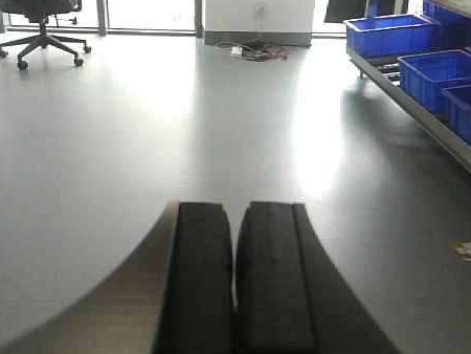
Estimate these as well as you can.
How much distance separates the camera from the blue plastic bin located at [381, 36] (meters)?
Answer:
3.116 meters
